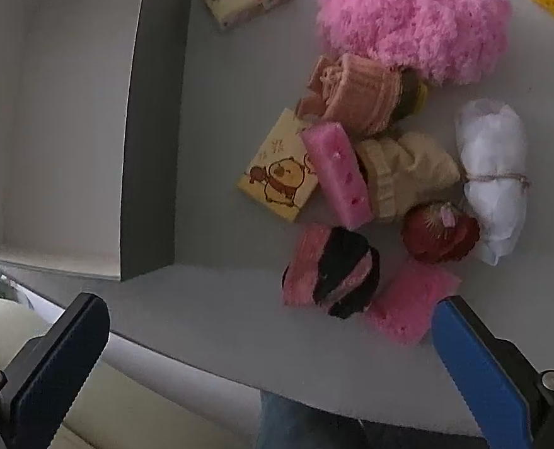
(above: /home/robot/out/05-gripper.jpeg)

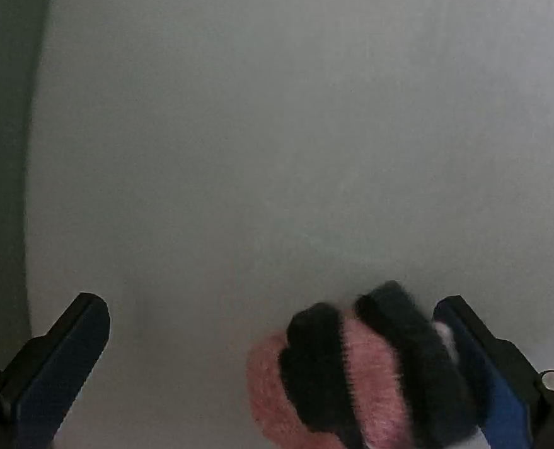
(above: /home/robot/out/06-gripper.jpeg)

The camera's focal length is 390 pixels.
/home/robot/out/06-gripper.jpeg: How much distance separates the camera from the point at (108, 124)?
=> ~9 cm.
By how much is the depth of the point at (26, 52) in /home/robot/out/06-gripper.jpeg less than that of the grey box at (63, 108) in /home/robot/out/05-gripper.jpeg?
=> 22 cm.
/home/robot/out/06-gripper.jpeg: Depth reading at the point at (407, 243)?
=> ~10 cm.
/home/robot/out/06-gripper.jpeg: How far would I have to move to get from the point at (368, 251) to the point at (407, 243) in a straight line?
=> ~1 cm.
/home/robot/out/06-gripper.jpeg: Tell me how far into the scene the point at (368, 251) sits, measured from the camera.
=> ~10 cm.
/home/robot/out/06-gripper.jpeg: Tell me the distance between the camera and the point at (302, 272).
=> ~10 cm.
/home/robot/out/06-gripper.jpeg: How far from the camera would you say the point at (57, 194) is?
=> ~10 cm.
